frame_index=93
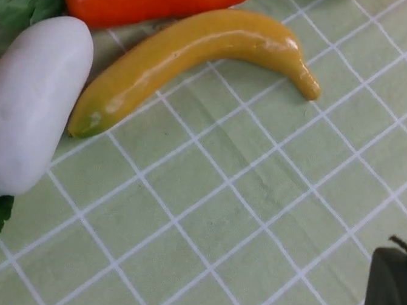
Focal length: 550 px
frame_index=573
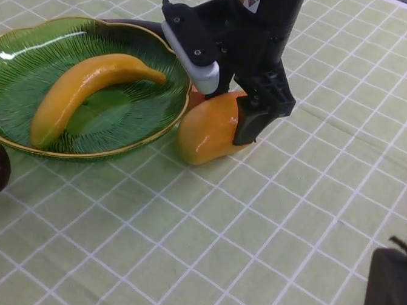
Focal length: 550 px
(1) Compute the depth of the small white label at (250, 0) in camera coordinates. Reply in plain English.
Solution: Judging by eye, the small white label at (250, 0) is 46.5 centimeters from the camera.
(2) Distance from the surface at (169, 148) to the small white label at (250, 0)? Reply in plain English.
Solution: Measured point to point, the small white label at (250, 0) and the surface at (169, 148) are 18.2 centimeters apart.
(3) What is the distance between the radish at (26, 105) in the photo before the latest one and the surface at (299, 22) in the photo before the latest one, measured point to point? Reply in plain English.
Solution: The 3D distance between the radish at (26, 105) in the photo before the latest one and the surface at (299, 22) in the photo before the latest one comes to 24.3 centimeters.
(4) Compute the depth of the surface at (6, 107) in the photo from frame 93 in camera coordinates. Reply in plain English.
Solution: The surface at (6, 107) in the photo from frame 93 has a depth from the camera of 30.6 centimeters.
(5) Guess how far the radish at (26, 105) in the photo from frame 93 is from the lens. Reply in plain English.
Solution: The radish at (26, 105) in the photo from frame 93 has a depth from the camera of 31.0 centimeters.
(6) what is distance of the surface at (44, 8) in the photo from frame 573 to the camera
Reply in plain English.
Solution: The surface at (44, 8) in the photo from frame 573 sits 74.5 centimeters from the camera.
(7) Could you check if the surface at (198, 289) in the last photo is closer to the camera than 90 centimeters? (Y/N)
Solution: Y
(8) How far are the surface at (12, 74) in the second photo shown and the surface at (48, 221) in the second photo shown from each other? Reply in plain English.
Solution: Between the surface at (12, 74) in the second photo shown and the surface at (48, 221) in the second photo shown, the distance is 20.9 centimeters.
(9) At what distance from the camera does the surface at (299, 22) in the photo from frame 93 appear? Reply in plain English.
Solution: The distance between the lens and the surface at (299, 22) in the photo from frame 93 is 45.2 centimeters.
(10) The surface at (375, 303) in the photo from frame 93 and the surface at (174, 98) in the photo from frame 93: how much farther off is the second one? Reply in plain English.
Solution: Relative to the camera, the surface at (174, 98) in the photo from frame 93 is deeper than the surface at (375, 303) in the photo from frame 93 by 29.6 centimeters.
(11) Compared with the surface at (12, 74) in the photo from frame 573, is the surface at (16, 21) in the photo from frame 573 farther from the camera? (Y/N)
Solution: Y
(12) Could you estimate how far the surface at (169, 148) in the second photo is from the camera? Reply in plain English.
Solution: Along the camera's viewing axis, the surface at (169, 148) in the second photo is 57.2 centimeters out.
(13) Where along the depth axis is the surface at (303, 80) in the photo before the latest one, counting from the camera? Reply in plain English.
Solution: The picture puts the surface at (303, 80) in the photo before the latest one at a depth of 41.8 centimeters.
